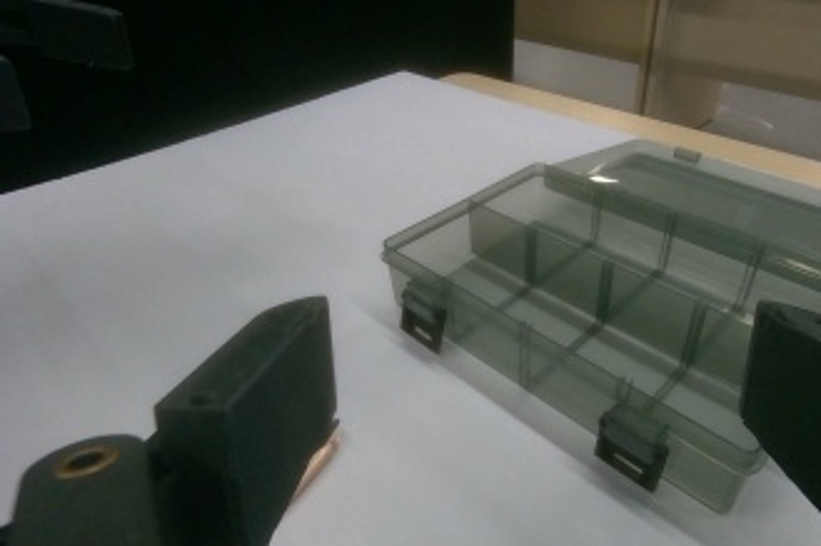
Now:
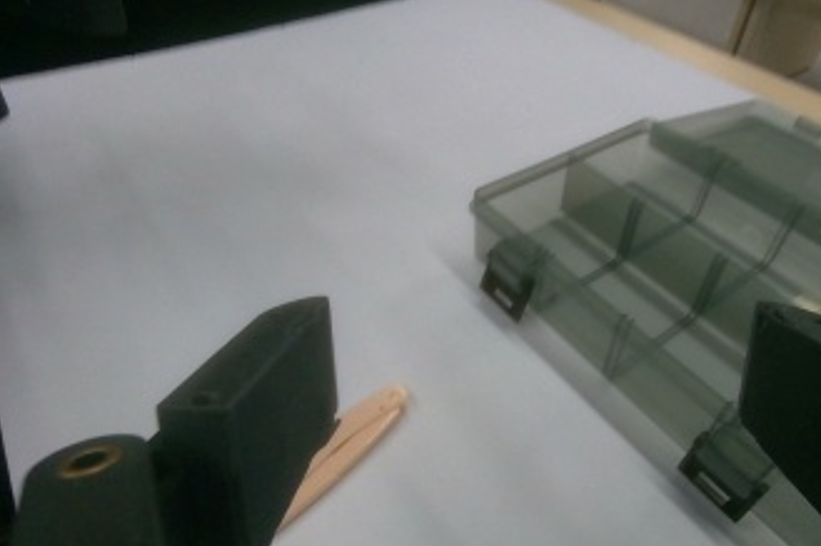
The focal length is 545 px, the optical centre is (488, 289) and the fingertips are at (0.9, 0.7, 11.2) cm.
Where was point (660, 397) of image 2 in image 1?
[569, 392]
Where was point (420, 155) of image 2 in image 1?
[338, 226]
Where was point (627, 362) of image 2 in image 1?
[543, 372]
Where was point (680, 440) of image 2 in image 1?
[592, 427]
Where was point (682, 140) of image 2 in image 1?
[572, 178]
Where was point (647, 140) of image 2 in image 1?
[542, 182]
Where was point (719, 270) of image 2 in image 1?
[610, 276]
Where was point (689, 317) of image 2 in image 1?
[596, 326]
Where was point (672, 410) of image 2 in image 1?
[585, 404]
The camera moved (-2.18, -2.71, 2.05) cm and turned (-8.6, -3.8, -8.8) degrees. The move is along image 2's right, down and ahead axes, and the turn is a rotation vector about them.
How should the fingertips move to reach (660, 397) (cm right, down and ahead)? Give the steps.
Same point in image 1: (569, 392)
Lens distortion: small
Without the rotation = (569, 392) rotated by (8.6, 3.8, 8.8) degrees = (594, 324)
Shift in y = 324 - 397 = -73 px
Pixels from centre = 324 - 289 = 35 px
Depth = (focal length * move down - pixels from centre * move ahead) / shift = (545 * (-2.71) - 35 * 2.05) / (-73) = (-1476.95 - 71.75) / (-73) = -1548.7 / (-73) = 21.2 cm
Right of the camera = (x - centre x) * depth / focal length = (660 - 488) * 21.2 / 545 = 6.7 cm
Down from the camera = (y - centre y) * depth / focal length = (397 - 289) * 21.2 / 545 = 4.2 cm
Offset = (right, down, depth) - fingertips = (6.7, 4.2, 21.2) - (0.9, 0.7, 11.2) = (5.8, 3.5, 10.0) cm
Is that point where the fingertips would close? no
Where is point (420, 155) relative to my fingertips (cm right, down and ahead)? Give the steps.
Same point in image 1: (338, 226)
Lens distortion: small
Without the rotation = (338, 226) rotated by (8.6, 3.8, 8.8) degrees = (390, 123)
Shift in y = 123 - 155 = -32 px
Pixels from centre = 123 - 289 = -166 px
Depth = (focal length * move down - pixels from centre * move ahead) / shift = (545 * (-2.71) - (-166) * 2.05) / (-32) = (-1476.95 - (-340.3)) / (-32) = -1136.65 / (-32) = 35.5 cm
Right of the camera = (x - centre x) * depth / focal length = (420 - 488) * 35.5 / 545 = -4.4 cm
Down from the camera = (y - centre y) * depth / focal length = (155 - 289) * 35.5 / 545 = -8.7 cm
Offset = (right, down, depth) - fingertips = (-4.4, -8.7, 35.5) - (0.9, 0.7, 11.2) = (-5.3, -9.4, 24.3) cm
Is that point where the fingertips would close? no
